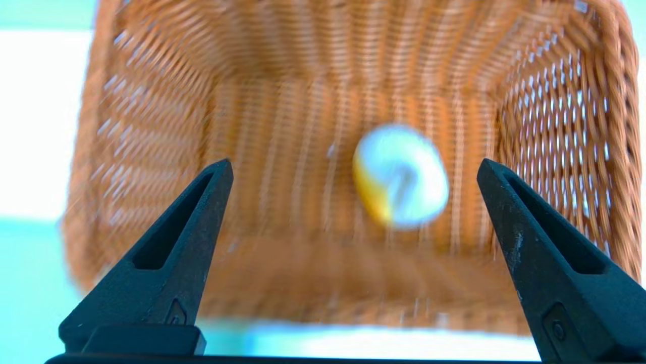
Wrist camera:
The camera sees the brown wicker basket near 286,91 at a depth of 26.8 centimeters.
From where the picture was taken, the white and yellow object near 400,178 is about 22.7 centimeters away.
